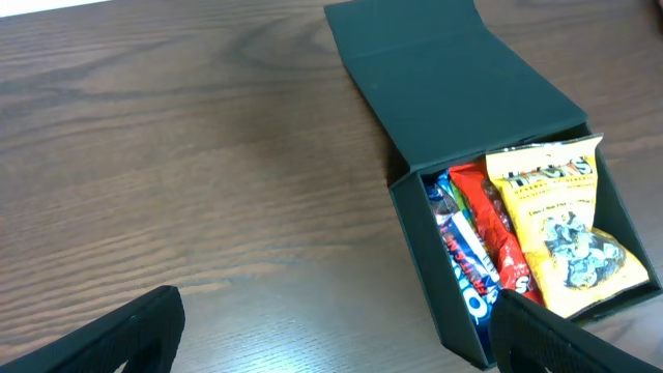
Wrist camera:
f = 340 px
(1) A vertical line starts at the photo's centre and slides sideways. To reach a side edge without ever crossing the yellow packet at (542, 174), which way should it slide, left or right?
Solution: left
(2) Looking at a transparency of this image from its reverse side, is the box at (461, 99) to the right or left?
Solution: left
